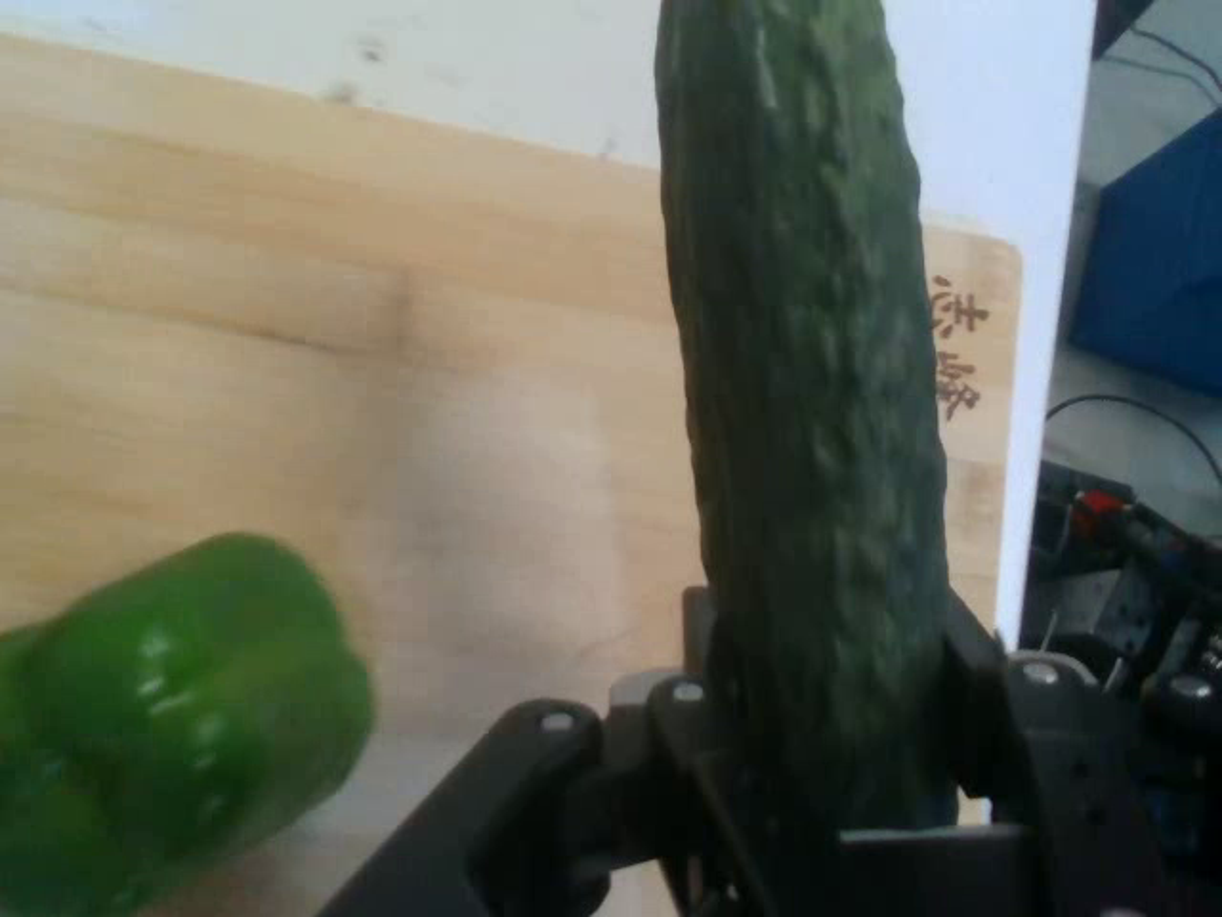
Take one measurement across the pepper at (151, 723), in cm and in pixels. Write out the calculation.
Actual size ≈ 5.8 cm
Edge pixels: (90, 592), (217, 862)
Size in the image = √((217 − 90)² + (862 − 592)²) = 298 px
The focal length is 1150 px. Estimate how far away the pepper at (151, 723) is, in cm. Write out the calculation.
Depth = focal length × actual size ÷ size in the image = 1150 × 5.8 ÷ 298 = 22.4 cm
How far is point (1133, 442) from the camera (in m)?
1.305
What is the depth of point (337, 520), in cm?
30.4
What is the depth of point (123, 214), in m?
0.309
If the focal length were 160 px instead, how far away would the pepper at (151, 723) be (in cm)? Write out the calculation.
Depth = focal length × actual size ÷ size in the image = 160 × 5.8 ÷ 298 = 3.1 cm
